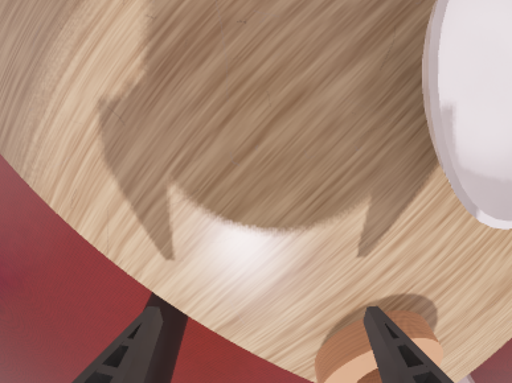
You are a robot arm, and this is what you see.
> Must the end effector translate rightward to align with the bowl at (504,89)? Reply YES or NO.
YES
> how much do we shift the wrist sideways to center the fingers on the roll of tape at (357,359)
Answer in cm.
right: 4.0 centimeters
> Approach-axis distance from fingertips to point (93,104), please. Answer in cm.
2.1 centimeters
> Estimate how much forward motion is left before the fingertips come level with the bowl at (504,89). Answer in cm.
1.9 centimeters
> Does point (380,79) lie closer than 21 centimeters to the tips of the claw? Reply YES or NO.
YES
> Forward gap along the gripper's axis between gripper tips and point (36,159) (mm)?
21 millimeters
